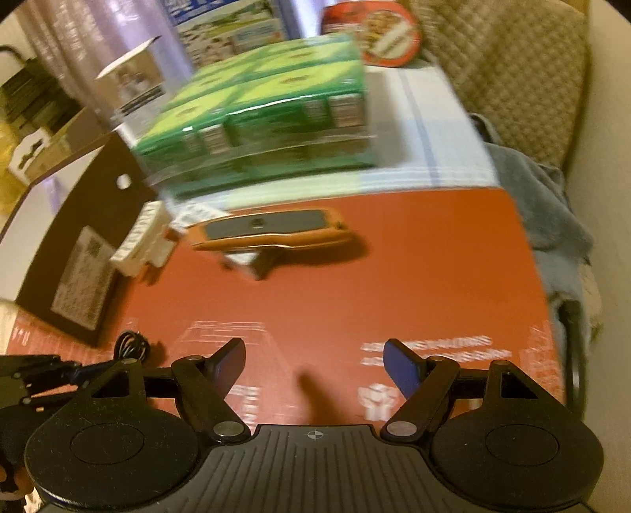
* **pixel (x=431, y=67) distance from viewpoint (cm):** 39.5
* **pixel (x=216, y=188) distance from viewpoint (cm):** 33.3
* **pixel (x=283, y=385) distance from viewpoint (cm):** 20.4
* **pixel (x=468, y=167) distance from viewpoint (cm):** 26.6
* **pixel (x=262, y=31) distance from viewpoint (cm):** 40.2
